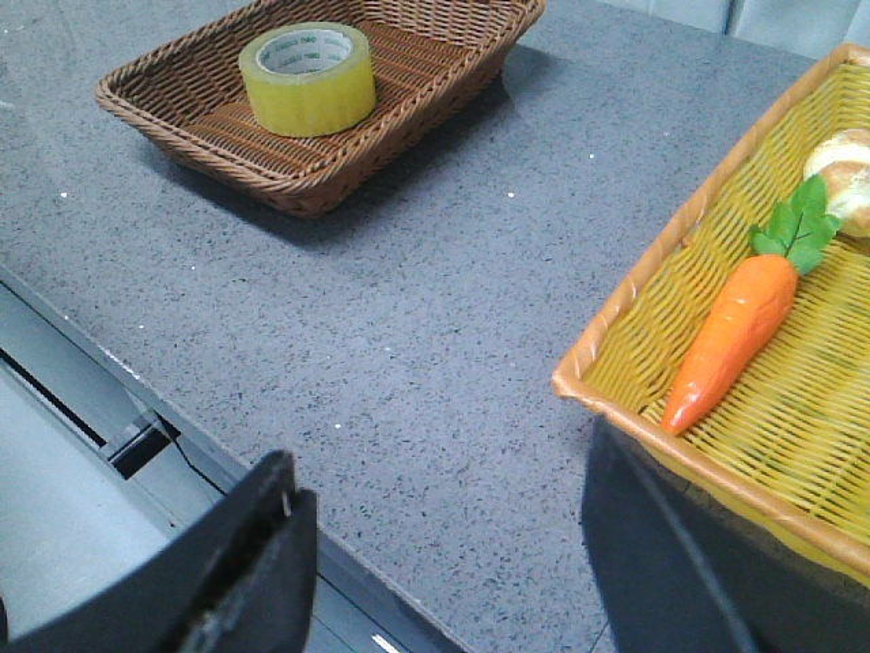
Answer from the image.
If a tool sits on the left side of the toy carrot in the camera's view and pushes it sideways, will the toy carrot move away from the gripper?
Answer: Yes.
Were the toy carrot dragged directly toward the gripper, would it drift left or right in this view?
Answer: Left.
